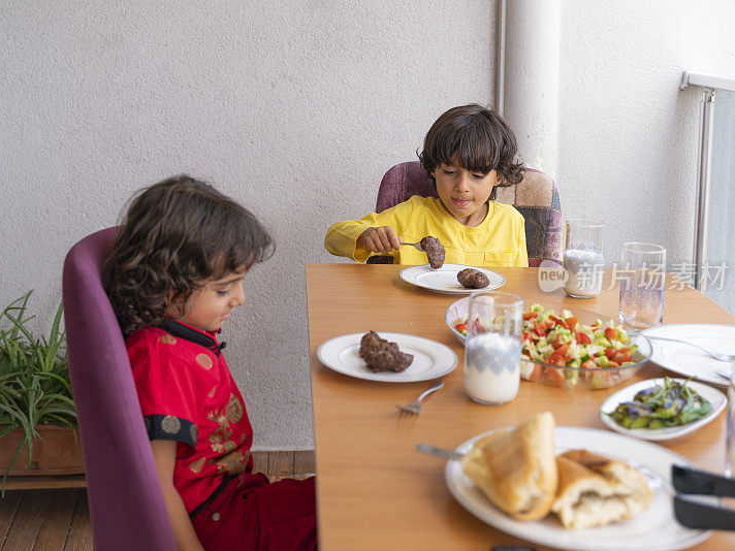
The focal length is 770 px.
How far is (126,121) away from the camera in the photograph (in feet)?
8.56

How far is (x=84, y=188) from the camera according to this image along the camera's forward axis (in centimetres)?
264

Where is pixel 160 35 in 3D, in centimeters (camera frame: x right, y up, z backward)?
(-69, 80, -257)

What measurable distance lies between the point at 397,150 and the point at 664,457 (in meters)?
1.94

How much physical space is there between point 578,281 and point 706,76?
1.47 meters

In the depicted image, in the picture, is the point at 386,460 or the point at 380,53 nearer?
the point at 386,460

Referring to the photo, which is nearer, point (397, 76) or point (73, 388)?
point (73, 388)

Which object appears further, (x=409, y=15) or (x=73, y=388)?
(x=409, y=15)

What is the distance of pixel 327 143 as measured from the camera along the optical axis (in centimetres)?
271

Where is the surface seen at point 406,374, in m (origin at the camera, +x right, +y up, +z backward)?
(0.06, -0.16, -1.24)

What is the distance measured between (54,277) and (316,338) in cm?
161

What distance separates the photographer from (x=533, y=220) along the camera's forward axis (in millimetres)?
2421

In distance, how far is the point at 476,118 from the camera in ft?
7.25

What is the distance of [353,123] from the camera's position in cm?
271

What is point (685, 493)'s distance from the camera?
2.79ft

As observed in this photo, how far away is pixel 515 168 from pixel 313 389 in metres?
1.27

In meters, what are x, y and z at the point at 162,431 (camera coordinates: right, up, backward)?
(-0.32, -0.24, -1.20)

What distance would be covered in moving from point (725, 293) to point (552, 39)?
3.94 ft

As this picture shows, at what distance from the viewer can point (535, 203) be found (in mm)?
2418

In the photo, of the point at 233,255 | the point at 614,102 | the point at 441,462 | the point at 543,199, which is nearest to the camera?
the point at 441,462

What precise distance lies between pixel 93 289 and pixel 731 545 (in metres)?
0.80

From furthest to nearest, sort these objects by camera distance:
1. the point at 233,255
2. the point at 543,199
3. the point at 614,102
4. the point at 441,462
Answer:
the point at 614,102
the point at 543,199
the point at 233,255
the point at 441,462

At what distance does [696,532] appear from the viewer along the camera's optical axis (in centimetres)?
78
